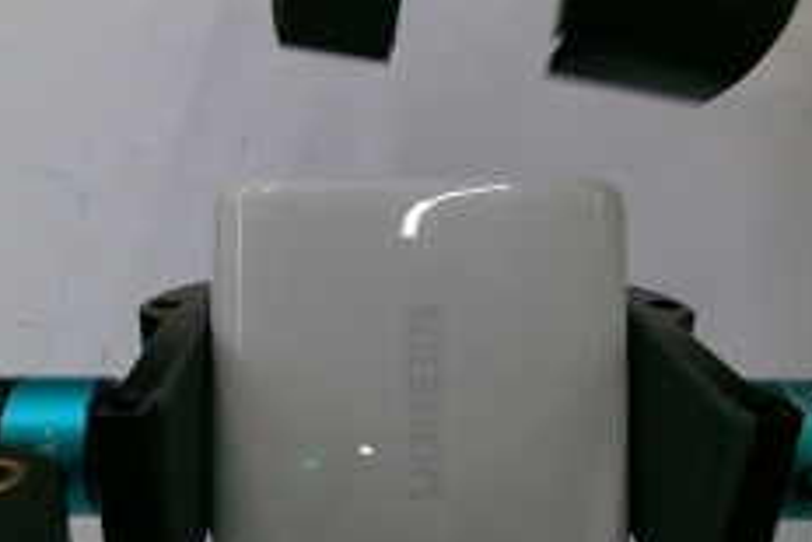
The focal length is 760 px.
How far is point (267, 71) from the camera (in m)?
0.334
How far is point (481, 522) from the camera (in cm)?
7.3
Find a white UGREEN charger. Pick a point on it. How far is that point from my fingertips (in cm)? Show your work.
Where the fingertips would meet: at (404, 382), depth: about 11.4 cm
White UGREEN charger: at (418, 305), depth: about 7.4 cm
Ahead = object depth - fingertip depth = 7.4 - 11.4 = -4.0 cm
Right of the fingertips: about -0.2 cm
Down from the fingertips: about -1.0 cm
Total distance = sqrt(ahead^2 + right^2 + down^2) = sqrt((-4.0)^2 + (-0.2)^2 + (-1.0)^2) = 4.1 cm
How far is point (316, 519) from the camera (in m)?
0.073
